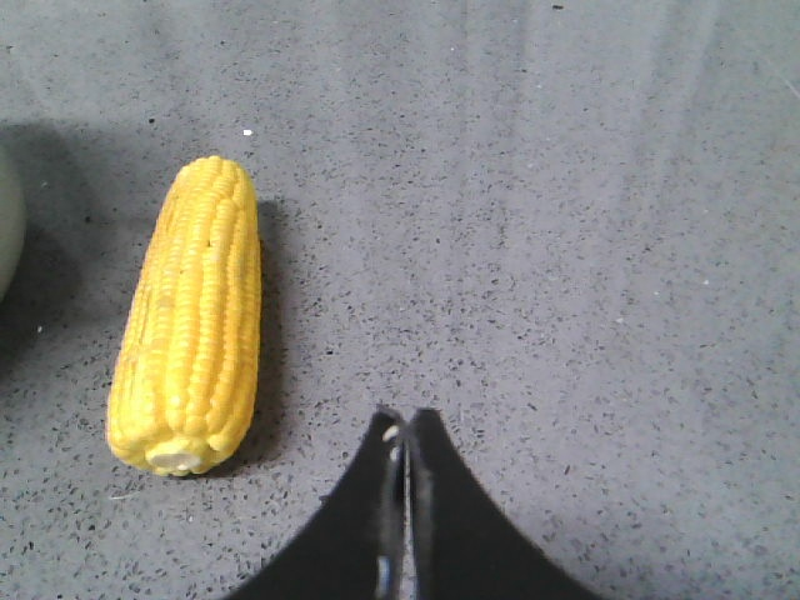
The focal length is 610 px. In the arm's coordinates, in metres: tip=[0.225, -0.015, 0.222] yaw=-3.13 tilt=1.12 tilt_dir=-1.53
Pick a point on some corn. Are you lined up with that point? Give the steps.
Corn: pixel (190, 315)
Where the gripper would land, going straight down: below the image
Gap right in the image ≈ -0.084 m
Gap up in the image ≈ 0.095 m
Image right, in the arm's axes = (cos(yaw), sin(yaw)) = (cos(-3.13), sin(-3.13)) = (-1.000, -0.012)
Image up, in the arm's axes = (-sin(yaw), cos(yaw)) = (0.012, -1.000)
Move = gap right * image right + gap up * image up = -0.084 * (-1.000, -0.012) + 0.095 * (0.012, -1.000) = (0.085, -0.094) m
Goal = tip + move = (0.225, -0.015) + (0.085, -0.094) = (0.310, -0.109) m
Distance to move = sqrt(0.085^2 + (-0.094)^2) = 0.127 m
Lined up (within 0.02 m)? 0.127 >= 0.02, so no
